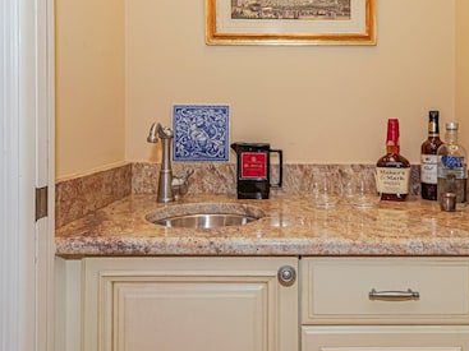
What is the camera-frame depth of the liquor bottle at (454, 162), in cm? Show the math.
Opposite edges: (456, 122), (456, 203)
Real span parallel to the image plane ≈ 24.5 cm
Apparent span = 203 - 122 = 81 px
Focal length ≈ 460 px
Distance = focal length × real span / apparent span = 460 × 24.5 / 81 = 139.1 cm
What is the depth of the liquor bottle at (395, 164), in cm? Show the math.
Opposite edges: (395, 118), (391, 200)
Real span parallel to the image plane ≈ 26.8 cm
Apparent span = √((395 - 391)² + (200 - 118)²) = 82 px
Distance = focal length × real span / apparent span = 460 × 26.8 / 82 = 150.3 cm
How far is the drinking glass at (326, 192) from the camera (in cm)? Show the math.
Opposite edges: (324, 173), (324, 208)
Real span parallel to the image plane ≈ 12.6 cm
Apparent span = 208 - 173 = 35 px
Distance = focal length × real span / apparent span = 460 × 12.6 / 35 = 165.6 cm
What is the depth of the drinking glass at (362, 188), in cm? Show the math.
Opposite edges: (362, 172), (362, 209)
Real span parallel to the image plane ≈ 13.3 cm
Apparent span = 209 - 172 = 37 px
Distance = focal length × real span / apparent span = 460 × 13.3 / 37 = 165.4 cm
